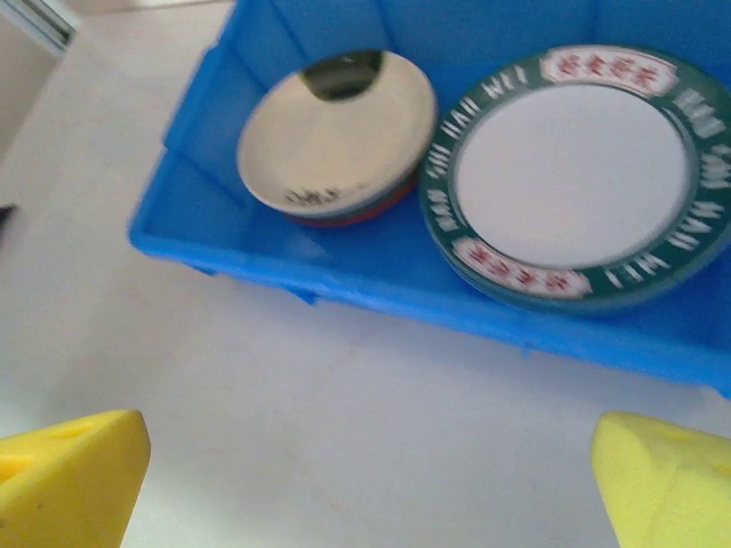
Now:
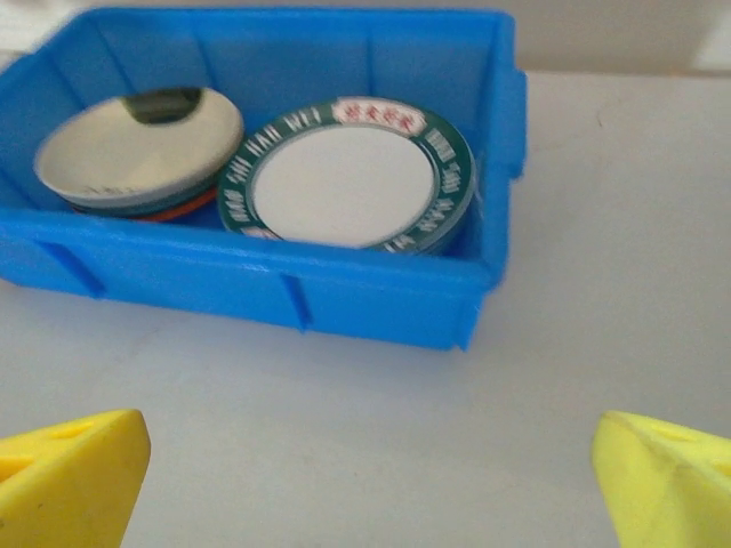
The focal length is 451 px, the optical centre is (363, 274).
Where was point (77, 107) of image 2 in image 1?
[260, 92]
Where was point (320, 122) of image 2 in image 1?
[526, 84]
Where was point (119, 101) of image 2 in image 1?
[297, 76]
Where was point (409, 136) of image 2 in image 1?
[649, 97]
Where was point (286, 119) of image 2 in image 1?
[484, 85]
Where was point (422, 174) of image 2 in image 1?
[670, 157]
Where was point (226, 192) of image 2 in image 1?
[429, 193]
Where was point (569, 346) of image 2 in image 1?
out of view
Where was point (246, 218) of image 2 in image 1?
[454, 225]
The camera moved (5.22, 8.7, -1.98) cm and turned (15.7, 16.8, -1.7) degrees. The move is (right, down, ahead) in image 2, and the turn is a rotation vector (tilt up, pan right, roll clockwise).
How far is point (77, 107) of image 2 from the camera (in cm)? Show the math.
In image 1: (260, 92)
Lens distortion: small
Without the rotation = (260, 92) rotated by (-15.7, -16.8, 1.7) degrees = (124, 208)
Parallax in y = 208 − 107 = 101 px
Pixels from centre = 208 − 274 = -66 px
Depth = (focal length × move down − pixels from centre × move ahead) / parallax = (451 × 8.7 − (-66) × (-1.98)) / 101 = (3923.7 − 130.68) / 101 = 3793.02 / 101 = 37.6 cm
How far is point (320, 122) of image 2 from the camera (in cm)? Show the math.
In image 1: (526, 84)
Lens distortion: small
Without the rotation = (526, 84) rotated by (-15.7, -16.8, 1.7) degrees = (384, 227)
Parallax in y = 227 − 122 = 105 px
Pixels from centre = 227 − 274 = -47 px
Depth = (focal length × move down − pixels from centre × move ahead) / parallax = (451 × 8.7 − (-47) × (-1.98)) / 105 = (3923.7 − 93.06) / 105 = 3830.64 / 105 = 36.5 cm
